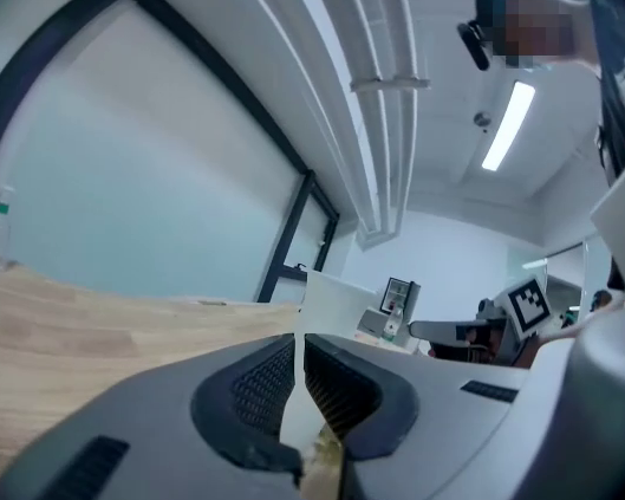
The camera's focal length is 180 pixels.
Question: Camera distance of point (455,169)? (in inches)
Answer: 101.5

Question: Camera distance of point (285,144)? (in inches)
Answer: 46.3

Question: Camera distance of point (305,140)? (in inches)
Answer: 44.3

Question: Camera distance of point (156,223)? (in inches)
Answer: 24.9

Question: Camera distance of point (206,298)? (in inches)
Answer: 23.8

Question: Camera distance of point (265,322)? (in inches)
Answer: 24.8

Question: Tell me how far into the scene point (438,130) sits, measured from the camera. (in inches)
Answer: 80.4

